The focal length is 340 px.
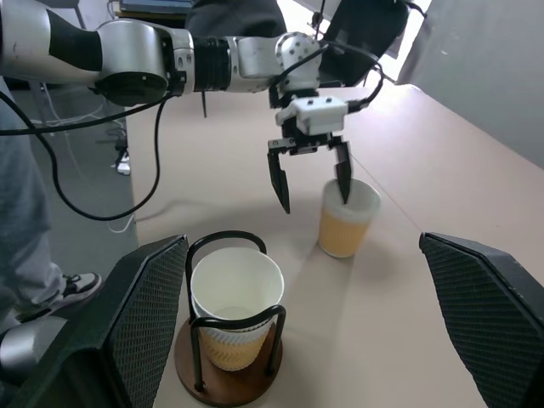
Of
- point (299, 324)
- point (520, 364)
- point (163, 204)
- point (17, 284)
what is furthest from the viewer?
point (17, 284)

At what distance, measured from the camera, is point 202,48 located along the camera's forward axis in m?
0.36

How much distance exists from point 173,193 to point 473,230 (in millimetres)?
456

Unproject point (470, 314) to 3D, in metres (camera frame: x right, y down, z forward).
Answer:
(0.048, 0.026, 0.079)

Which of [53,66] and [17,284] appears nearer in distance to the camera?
[53,66]

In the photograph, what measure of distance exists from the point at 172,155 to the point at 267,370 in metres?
0.38

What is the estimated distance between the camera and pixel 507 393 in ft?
0.22

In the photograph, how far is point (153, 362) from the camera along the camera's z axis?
0.07 m

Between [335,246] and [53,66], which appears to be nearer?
[53,66]

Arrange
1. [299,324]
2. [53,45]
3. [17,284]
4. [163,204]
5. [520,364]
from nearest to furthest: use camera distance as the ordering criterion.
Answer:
[520,364], [53,45], [299,324], [163,204], [17,284]

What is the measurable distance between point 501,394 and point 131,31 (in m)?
0.37

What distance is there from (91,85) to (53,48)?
0.05 meters

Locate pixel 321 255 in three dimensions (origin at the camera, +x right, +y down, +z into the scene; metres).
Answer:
(0.071, 0.067, 0.438)

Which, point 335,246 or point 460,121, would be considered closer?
point 335,246

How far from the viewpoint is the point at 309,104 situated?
0.34 metres

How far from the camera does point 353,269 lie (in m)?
0.43

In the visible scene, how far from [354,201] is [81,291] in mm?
998

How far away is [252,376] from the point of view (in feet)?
1.01

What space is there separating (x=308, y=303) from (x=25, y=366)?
0.35 meters

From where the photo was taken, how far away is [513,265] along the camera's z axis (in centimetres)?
7.4

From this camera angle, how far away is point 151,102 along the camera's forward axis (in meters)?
0.36

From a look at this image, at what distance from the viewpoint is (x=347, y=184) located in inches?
15.96

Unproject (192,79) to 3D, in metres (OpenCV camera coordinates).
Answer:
(-0.081, -0.136, 0.364)
